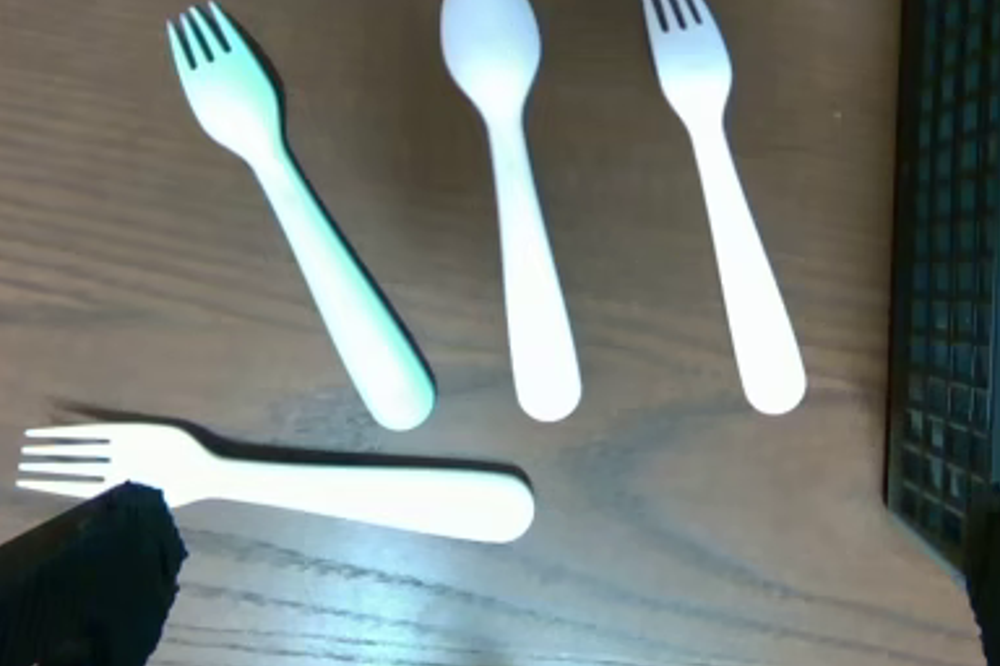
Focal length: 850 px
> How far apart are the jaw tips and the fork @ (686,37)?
23.0 cm
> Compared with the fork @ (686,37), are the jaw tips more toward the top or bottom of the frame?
bottom
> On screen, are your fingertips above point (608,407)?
no
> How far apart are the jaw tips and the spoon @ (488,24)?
22.1 cm
